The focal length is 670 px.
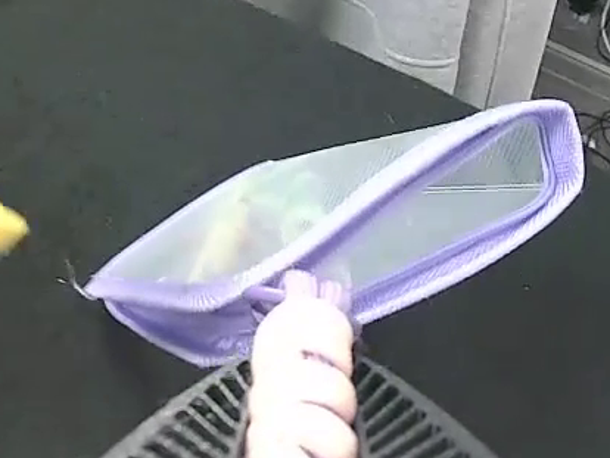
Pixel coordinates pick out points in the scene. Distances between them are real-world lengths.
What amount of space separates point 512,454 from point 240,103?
0.247 m

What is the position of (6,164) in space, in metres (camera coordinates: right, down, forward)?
(-0.161, -0.035, 0.375)

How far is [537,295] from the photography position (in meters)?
0.356

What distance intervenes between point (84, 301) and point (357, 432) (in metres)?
0.261

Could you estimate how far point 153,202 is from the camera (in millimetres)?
370

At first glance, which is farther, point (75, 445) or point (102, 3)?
point (102, 3)

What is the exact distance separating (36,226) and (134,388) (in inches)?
4.10

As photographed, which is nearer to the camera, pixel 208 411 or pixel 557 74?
pixel 208 411

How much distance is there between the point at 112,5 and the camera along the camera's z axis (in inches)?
17.13

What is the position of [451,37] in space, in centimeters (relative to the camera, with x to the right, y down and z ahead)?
(12.8, -16.7, 58.0)

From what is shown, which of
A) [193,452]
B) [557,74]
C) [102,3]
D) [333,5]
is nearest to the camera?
[193,452]

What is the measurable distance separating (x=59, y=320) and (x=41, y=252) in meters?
0.039

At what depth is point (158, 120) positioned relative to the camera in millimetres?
396

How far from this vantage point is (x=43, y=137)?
38.5 centimetres

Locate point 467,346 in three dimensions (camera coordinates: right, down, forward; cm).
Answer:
(8.4, 6.1, 33.9)

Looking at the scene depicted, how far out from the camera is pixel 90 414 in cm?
31.5

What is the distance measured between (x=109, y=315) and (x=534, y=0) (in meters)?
0.440

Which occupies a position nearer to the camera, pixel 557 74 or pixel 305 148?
pixel 305 148

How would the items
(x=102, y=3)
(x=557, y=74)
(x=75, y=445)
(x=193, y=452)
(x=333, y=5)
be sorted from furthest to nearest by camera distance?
(x=557, y=74)
(x=333, y=5)
(x=102, y=3)
(x=75, y=445)
(x=193, y=452)

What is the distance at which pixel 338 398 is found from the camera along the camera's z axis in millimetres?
111

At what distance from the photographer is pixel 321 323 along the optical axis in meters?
0.122

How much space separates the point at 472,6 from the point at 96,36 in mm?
318

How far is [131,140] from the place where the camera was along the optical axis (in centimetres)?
38.8
